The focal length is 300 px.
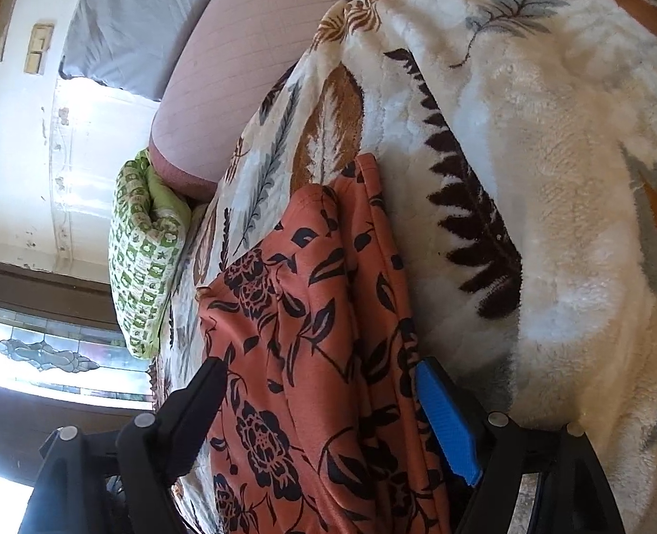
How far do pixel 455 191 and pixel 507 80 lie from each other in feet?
0.231

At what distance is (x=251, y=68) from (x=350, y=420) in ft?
1.792

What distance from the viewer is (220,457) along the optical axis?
213 millimetres

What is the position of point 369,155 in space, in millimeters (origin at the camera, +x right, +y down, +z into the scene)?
(30, -82, 203)

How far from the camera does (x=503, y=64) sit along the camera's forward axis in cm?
9.5

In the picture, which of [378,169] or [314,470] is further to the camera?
[378,169]

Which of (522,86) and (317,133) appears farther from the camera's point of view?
(317,133)

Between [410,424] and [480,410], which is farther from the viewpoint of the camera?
[410,424]

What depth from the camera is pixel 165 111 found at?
515 mm

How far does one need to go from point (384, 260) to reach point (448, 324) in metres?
0.048

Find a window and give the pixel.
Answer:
(27,349)

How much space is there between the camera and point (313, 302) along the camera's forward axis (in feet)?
0.500

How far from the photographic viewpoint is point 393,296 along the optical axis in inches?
5.62

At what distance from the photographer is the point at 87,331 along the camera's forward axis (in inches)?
39.00

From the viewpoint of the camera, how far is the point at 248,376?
186 millimetres

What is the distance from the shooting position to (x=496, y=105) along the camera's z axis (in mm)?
101

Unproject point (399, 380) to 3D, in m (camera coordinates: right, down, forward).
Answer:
(0.033, 0.051, 0.123)

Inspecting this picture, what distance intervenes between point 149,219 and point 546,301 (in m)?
0.721
